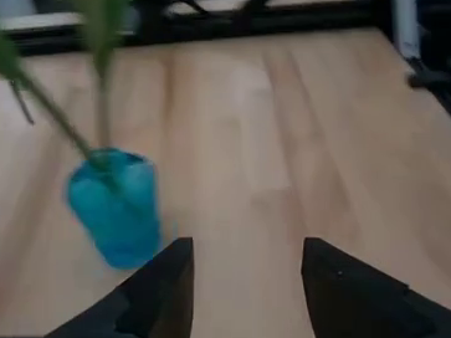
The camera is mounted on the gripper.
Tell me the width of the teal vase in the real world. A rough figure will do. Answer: approx. 0.06 m
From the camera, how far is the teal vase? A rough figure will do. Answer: approx. 0.30 m
